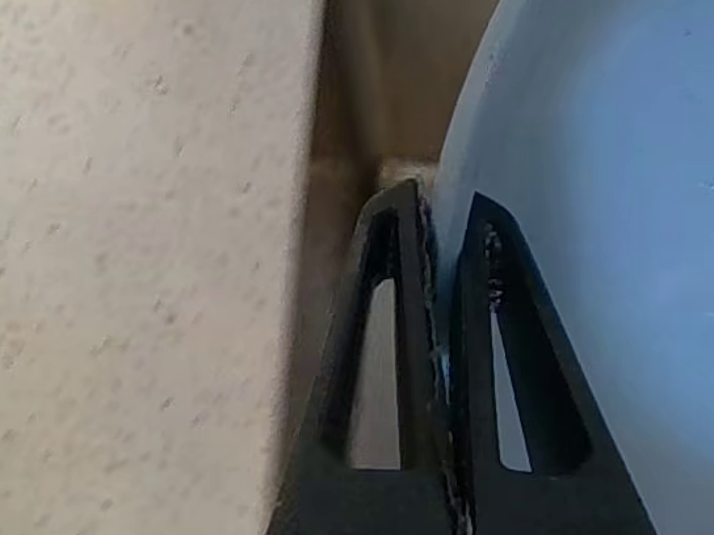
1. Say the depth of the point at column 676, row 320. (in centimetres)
17.0 centimetres.
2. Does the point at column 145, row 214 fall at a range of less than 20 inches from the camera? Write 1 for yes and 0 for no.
1
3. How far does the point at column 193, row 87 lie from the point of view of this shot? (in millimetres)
319 millimetres.
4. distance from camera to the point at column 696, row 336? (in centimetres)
17.3 centimetres.
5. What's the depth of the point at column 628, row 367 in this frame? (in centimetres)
16.7 centimetres.
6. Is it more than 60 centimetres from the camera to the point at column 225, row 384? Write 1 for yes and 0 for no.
0
